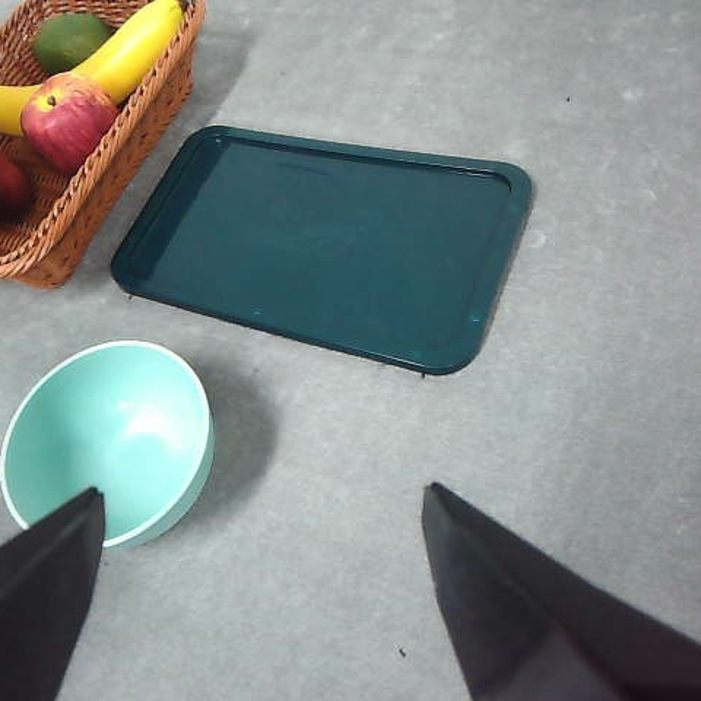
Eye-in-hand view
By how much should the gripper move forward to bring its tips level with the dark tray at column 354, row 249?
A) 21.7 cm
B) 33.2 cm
B)
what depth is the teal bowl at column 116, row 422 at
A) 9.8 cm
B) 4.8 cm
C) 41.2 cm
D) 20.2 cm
C)
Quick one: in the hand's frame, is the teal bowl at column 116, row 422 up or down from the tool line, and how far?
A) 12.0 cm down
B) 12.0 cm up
A)
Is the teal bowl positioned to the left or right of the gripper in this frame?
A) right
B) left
B)
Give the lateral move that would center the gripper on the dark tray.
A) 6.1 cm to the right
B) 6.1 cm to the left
A)
